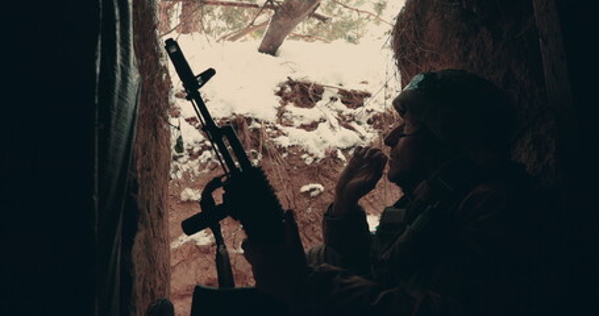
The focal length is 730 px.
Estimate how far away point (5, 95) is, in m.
1.113
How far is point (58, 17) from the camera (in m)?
1.144
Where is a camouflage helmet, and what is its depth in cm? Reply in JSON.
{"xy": [458, 109], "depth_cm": 174.3}
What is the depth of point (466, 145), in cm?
172.2
